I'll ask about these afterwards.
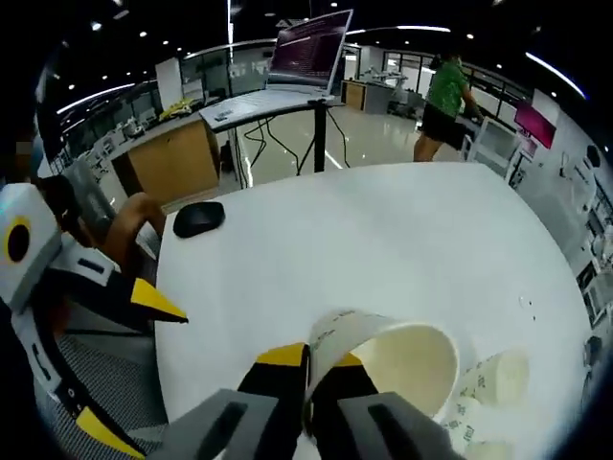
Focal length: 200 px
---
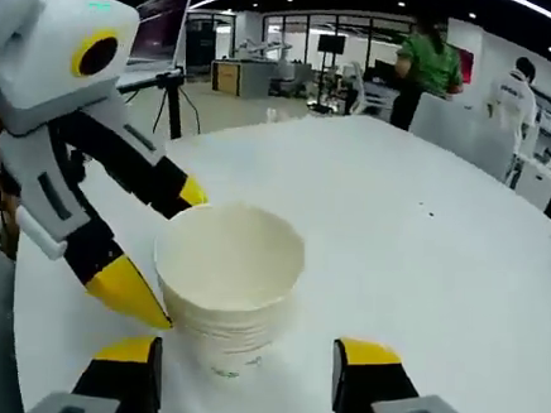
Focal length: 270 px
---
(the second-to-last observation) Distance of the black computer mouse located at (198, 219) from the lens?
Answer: 0.291 m
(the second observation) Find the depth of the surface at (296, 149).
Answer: 0.572 m
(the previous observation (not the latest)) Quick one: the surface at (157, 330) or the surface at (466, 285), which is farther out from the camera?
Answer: the surface at (466, 285)
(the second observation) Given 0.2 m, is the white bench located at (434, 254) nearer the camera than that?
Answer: no
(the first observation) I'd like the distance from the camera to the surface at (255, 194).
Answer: 0.367 m
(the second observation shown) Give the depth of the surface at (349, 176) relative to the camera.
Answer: 0.493 m
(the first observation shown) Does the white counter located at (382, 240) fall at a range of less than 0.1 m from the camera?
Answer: no
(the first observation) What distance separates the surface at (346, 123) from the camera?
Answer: 2.825 m
